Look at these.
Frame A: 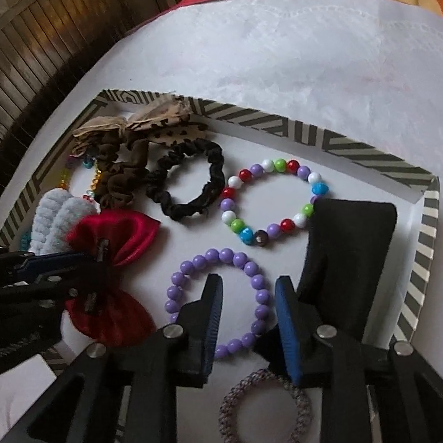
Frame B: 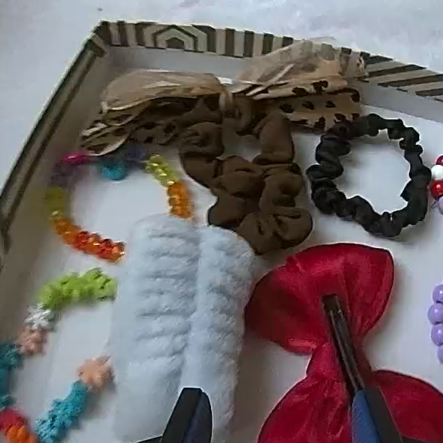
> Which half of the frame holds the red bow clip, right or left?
Right
